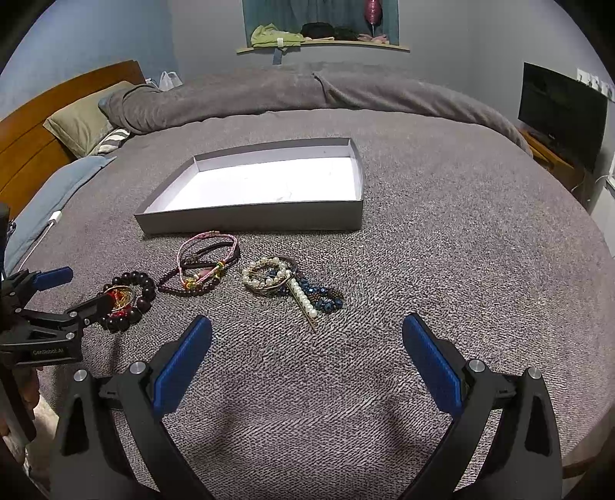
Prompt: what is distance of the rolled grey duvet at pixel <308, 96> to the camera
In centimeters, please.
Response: It's about 65.5 cm away.

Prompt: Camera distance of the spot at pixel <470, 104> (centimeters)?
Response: It's about 54.7 cm away.

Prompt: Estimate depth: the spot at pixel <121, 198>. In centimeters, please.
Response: 38.4 cm, roughly.

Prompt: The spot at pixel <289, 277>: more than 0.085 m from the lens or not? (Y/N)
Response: Y

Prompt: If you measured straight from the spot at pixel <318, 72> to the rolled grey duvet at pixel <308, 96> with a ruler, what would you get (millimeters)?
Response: I get 150 mm.

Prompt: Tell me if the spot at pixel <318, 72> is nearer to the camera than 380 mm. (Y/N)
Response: N

